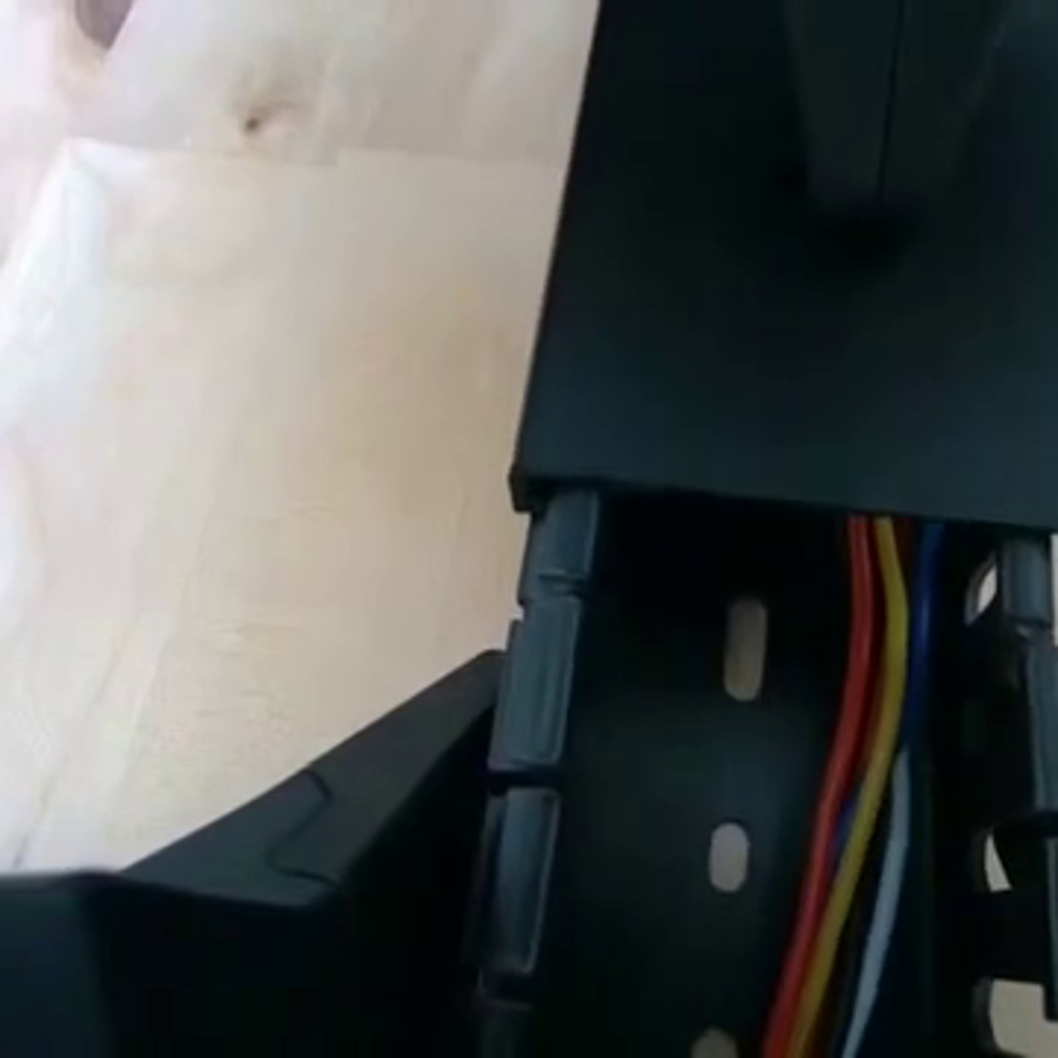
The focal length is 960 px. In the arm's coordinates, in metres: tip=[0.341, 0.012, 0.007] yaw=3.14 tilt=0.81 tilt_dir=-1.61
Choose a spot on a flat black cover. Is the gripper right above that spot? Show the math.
Flat black cover: pixel (812, 327)
Going straight down, the gripper lands at: (758, 705)
Offset right in the image ≈ 0.001 m
Offset up in the image ≈ 0.022 m
Image right, in the arm's axes = (cos(yaw), sin(yaw)) = (cos(3.14), sin(3.14)) = (-1.000, 0.002)
Image up, in the arm's axes = (-sin(yaw), cos(yaw)) = (-0.002, -1.000)
Move = offset right × image right + offset up × image up = 0.001 × (-1.000, 0.002) + 0.022 × (-0.002, -1.000) = (-0.001, -0.022) m
Target = tip + move = (0.341, 0.012) + (-0.001, -0.022) = (0.340, -0.010) m
Length of the move = √((-0.001)² + (-0.022)²) = 0.022 m
Lined up (within 0.02 m)? 0.022 ≥ 0.02, so no
